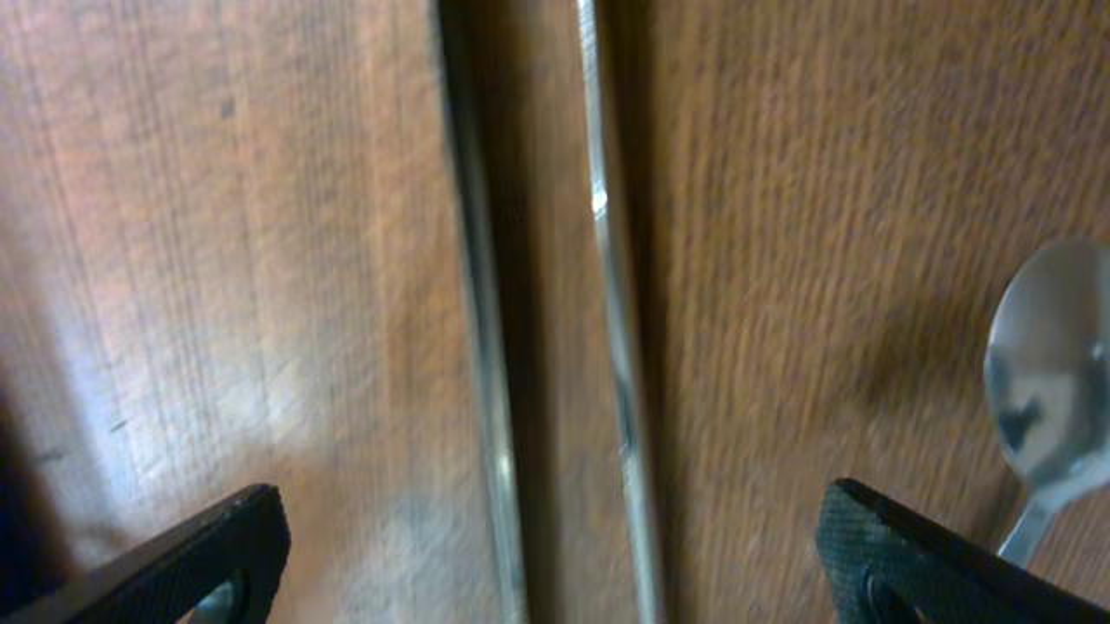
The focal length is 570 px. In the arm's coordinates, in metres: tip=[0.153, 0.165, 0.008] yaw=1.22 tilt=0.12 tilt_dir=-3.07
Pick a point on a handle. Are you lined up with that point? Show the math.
Handle: pixel (1018, 546)
Where the gripper would land: (557, 445)
Error right in the picture ≈ 0.097 m
Error up in the picture ≈ -0.022 m
Picture right, in the arm's axes = (cos(yaw), sin(yaw)) = (cos(1.22), sin(1.22)) = (0.344, 0.939)
Picture up, in the arm's axes = (-sin(yaw), cos(yaw)) = (-0.939, 0.344)
Move = error right * picture right + error up * picture up = 0.097 * (0.344, 0.939) + (-0.022) * (-0.939, 0.344) = (0.054, 0.084) m
Target = tip + move = (0.153, 0.165) + (0.054, 0.084) = (0.207, 0.249) m
Distance to move = sqrt(0.054^2 + 0.084^2) = 0.100 m
Lined up (within 0.02 m)? 0.100 >= 0.02, so no
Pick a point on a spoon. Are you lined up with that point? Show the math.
Spoon: pixel (1050, 328)
Where the gripper would land: (557, 445)
Error right in the picture ≈ 0.088 m
Error up in the picture ≈ 0.028 m
Picture right, in the arm's axes = (cos(yaw), sin(yaw)) = (cos(1.22), sin(1.22)) = (0.344, 0.939)
Picture up, in the arm's axes = (-sin(yaw), cos(yaw)) = (-0.939, 0.344)
Move = error right * picture right + error up * picture up = 0.088 * (0.344, 0.939) + 0.028 * (-0.939, 0.344) = (0.004, 0.092) m
Target = tip + move = (0.153, 0.165) + (0.004, 0.092) = (0.157, 0.257) m
Distance to move = sqrt(0.004^2 + 0.092^2) = 0.092 m
Lined up (within 0.02 m)? 0.092 >= 0.02, so no
